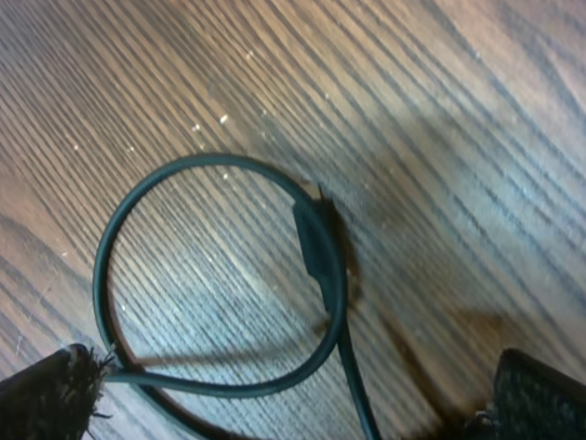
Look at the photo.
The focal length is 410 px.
Distance of the point at column 527, row 93 from the lens? Report lengths in centimeters. 11.5 centimetres
Which of the two, the point at column 128, row 389 or the point at column 570, row 249, is further from the camera? the point at column 128, row 389
Is the point at column 299, row 419 nearer to the point the photo was taken from than the point at column 567, row 125? no
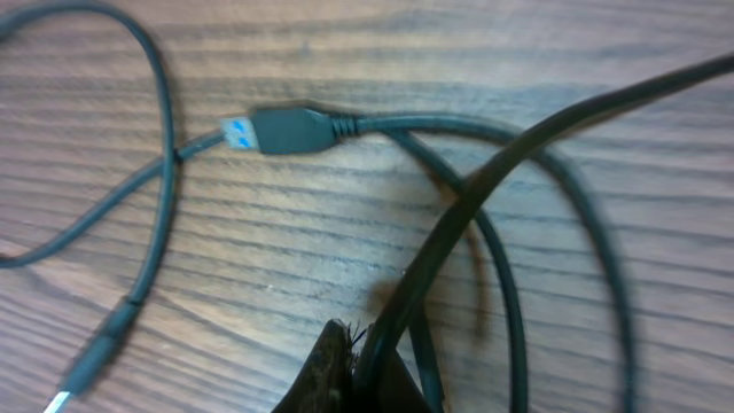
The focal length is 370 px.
Distance of the point at column 91, row 185 from the lens? Report lengths in centimeters. 14.9 centimetres
Which of the two, the point at column 92, row 59 or the point at column 439, row 309, is further from the camera? the point at column 92, row 59
Is the point at column 190, row 207 nearer to the point the photo was taken from than the point at column 596, row 274? no
